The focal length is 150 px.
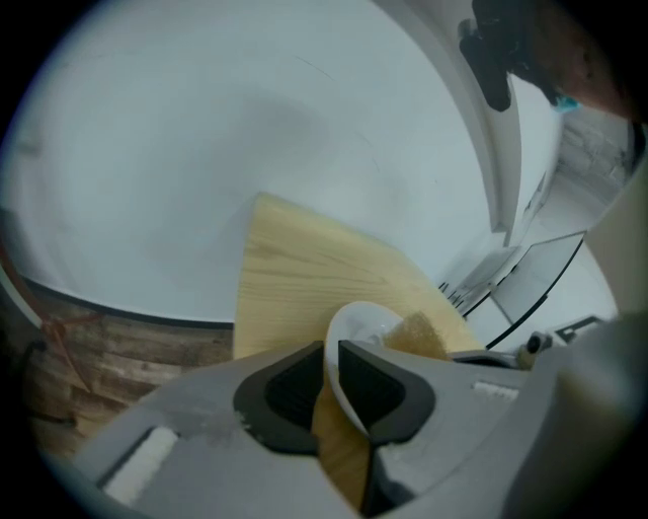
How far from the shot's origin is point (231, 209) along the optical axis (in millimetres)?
328

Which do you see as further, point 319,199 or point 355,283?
point 319,199

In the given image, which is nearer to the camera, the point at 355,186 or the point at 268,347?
the point at 268,347

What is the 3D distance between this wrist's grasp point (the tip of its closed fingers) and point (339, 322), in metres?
0.030

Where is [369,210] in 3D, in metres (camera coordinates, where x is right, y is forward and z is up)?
(0.136, 0.463, 0.164)

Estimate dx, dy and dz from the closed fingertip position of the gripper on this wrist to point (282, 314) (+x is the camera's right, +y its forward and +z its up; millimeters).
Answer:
(-48, 25, 4)

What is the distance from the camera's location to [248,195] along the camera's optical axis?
326mm

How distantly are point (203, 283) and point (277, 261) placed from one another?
40.3 centimetres

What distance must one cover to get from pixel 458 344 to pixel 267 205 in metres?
0.487

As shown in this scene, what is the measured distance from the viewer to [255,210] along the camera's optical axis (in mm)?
264

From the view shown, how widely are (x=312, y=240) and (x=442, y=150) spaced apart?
583 millimetres

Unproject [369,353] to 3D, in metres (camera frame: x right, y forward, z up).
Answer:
(0.026, 0.085, -0.057)

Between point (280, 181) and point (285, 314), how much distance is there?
1.050ft

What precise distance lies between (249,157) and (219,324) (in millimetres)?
637

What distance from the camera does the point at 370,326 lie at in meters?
0.154

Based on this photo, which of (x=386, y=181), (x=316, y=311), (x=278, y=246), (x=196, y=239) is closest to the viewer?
(x=316, y=311)

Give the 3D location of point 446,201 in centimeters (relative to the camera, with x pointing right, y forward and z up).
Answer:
(52.6, 54.6, 26.6)

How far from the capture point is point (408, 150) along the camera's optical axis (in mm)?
376

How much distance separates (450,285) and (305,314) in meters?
1.502

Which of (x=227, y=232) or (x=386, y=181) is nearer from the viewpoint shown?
(x=227, y=232)

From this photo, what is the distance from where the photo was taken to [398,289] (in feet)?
0.940

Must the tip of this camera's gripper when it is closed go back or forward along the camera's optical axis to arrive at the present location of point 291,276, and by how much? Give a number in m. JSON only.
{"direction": "forward", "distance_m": 0.070}

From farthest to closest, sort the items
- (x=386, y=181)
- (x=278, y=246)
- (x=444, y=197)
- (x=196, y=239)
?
(x=444, y=197) → (x=386, y=181) → (x=196, y=239) → (x=278, y=246)

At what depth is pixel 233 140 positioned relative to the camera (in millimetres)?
239

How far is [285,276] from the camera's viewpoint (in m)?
0.175

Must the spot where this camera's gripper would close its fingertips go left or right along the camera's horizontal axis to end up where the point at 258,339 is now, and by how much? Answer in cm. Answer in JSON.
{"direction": "left", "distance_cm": 6.1}

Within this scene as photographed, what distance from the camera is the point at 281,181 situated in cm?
33.5
